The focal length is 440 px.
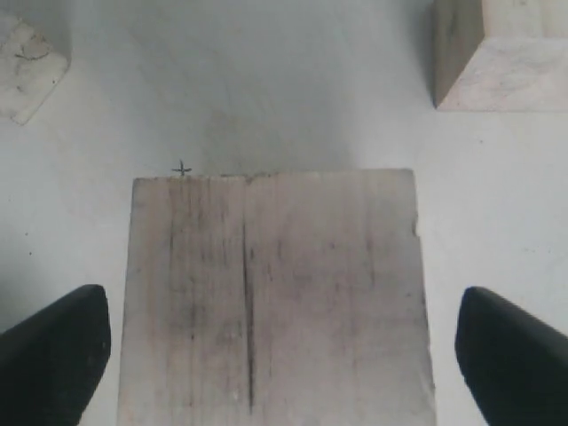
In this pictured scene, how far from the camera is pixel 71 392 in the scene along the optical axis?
3.96 inches

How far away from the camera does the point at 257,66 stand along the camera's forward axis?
0.212 m

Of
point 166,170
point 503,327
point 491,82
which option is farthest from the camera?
point 166,170

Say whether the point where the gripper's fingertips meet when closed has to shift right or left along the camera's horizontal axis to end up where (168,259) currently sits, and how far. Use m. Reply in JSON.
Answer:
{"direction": "left", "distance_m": 0.029}

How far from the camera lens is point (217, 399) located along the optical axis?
105 millimetres

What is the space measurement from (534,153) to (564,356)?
0.133 metres

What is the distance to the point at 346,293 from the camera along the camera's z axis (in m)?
0.109

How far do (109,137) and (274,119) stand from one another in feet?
0.259

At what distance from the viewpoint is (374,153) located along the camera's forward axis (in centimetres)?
19.6

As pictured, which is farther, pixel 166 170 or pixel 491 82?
pixel 166 170

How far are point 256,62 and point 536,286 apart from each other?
0.514 feet

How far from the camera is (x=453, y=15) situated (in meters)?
0.178

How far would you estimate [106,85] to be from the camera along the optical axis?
0.216 metres

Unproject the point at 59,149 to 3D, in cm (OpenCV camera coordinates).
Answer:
(-10.6, -2.2, 21.0)

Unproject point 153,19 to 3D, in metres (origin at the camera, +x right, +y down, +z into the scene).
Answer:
(-0.065, -0.088, 0.221)

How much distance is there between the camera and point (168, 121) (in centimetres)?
20.9

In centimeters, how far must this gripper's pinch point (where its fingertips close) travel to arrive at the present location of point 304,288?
1.5

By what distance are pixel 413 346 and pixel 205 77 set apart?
0.157 metres

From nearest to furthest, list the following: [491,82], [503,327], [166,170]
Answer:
1. [503,327]
2. [491,82]
3. [166,170]

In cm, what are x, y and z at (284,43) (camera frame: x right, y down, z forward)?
(0.1, -7.4, 21.3)

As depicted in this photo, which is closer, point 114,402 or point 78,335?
point 78,335

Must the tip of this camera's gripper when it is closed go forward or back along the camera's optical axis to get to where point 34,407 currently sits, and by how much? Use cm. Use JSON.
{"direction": "back", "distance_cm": 3.4}

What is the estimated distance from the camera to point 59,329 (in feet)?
0.311

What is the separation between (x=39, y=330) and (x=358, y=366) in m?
0.070

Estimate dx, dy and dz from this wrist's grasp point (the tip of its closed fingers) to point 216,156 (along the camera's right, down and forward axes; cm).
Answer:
(-3.0, -5.0, 8.2)

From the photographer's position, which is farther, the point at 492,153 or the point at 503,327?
the point at 492,153
